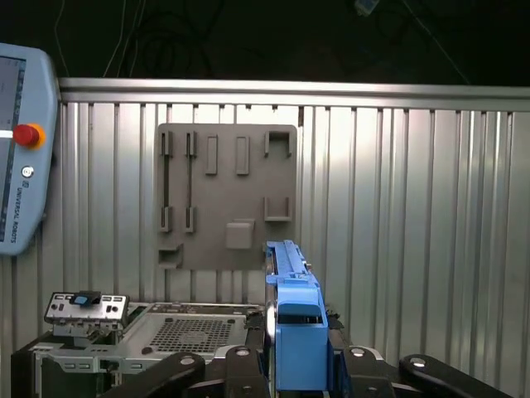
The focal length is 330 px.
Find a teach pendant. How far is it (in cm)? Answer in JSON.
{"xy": [20, 150], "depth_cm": 45.5}
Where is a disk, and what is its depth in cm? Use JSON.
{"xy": [295, 318], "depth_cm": 13.5}
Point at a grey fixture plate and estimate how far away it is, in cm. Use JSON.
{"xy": [225, 194], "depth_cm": 48.8}
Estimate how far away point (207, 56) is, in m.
1.308
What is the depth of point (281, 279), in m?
0.158
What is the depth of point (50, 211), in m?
0.496
